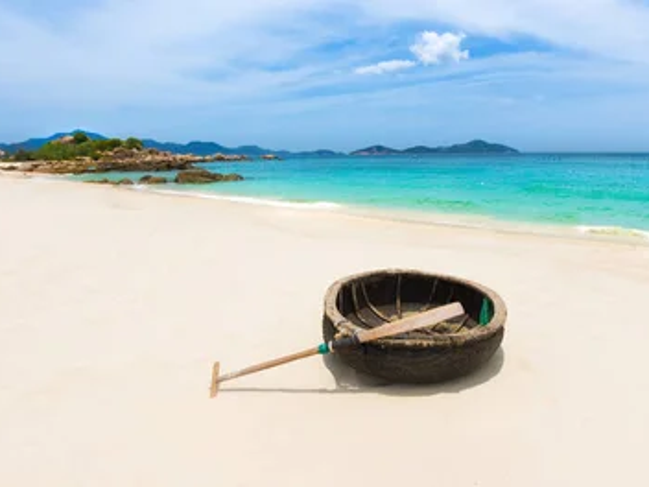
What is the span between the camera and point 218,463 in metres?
3.26

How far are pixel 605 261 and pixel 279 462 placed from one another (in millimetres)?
7364

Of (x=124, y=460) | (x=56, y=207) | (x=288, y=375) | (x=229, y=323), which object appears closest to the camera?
(x=124, y=460)

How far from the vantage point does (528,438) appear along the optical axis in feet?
11.0

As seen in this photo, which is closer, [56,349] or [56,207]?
[56,349]

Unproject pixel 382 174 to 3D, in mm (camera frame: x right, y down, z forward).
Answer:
(5993, -6940, 47878)

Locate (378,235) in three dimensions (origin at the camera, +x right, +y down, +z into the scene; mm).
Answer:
(1299, -191, 11066)

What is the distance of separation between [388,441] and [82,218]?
11.4m

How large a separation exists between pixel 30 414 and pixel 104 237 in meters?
6.77

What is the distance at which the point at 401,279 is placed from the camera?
221 inches

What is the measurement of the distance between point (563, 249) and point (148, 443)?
8.36 metres

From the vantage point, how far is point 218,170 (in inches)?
2251

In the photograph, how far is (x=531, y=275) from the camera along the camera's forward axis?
282 inches

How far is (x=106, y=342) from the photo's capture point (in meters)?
5.05

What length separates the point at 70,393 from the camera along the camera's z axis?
411 cm

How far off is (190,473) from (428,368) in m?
1.87

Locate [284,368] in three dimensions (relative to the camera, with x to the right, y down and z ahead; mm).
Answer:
(-342, 1143, 4493)

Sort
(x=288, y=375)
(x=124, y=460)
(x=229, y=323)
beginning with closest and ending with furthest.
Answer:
(x=124, y=460), (x=288, y=375), (x=229, y=323)

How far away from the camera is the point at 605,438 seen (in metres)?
3.29

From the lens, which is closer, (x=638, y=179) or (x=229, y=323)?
(x=229, y=323)

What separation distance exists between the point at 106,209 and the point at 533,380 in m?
13.8

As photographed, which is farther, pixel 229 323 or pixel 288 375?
pixel 229 323

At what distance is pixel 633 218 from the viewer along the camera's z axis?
14806mm
